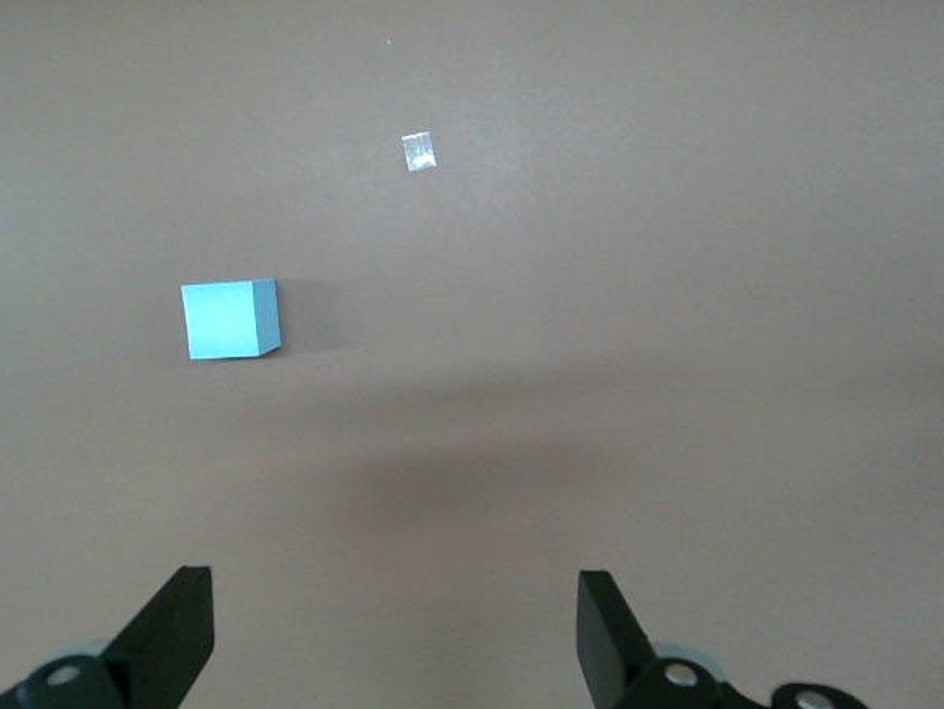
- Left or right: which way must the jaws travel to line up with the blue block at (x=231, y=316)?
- My answer: left.
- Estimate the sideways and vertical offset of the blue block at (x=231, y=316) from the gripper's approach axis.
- Move the gripper 16 cm left and 6 cm up.
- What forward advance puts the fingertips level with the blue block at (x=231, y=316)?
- 34 cm forward.
